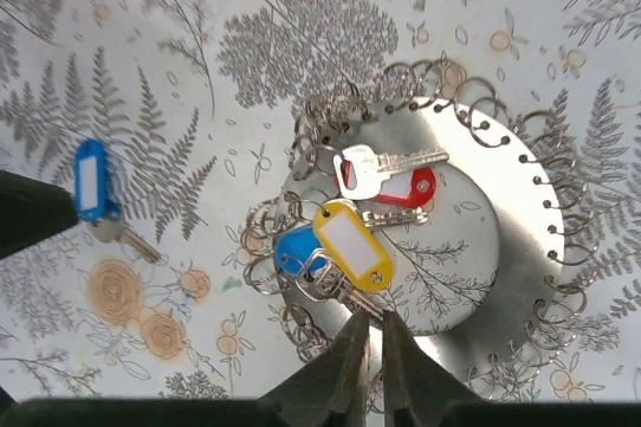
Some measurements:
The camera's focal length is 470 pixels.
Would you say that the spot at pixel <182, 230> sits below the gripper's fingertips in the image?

No.

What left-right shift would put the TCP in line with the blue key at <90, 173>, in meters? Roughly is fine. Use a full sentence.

Centering the tool tip on the blue key at <90, 173> calls for a sideways translation of 0.16 m left.

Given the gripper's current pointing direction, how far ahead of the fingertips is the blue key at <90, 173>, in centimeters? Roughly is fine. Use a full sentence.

Along the tool axis, the blue key at <90, 173> sits beyond the tool tip by 13 cm.

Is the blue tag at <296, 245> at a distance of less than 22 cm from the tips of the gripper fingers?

Yes

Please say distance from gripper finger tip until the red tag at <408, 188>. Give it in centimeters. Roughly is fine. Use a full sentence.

From the end effector fingertips to the red tag at <408, 188> it is 9 cm.

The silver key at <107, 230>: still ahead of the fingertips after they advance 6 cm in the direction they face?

Yes

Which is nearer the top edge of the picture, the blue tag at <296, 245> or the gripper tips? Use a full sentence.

The blue tag at <296, 245> is nearer the top of the picture than the gripper tips.

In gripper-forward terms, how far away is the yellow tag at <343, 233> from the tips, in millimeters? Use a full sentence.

The fingertips would come level with the yellow tag at <343, 233> after a forward move of 74 mm.

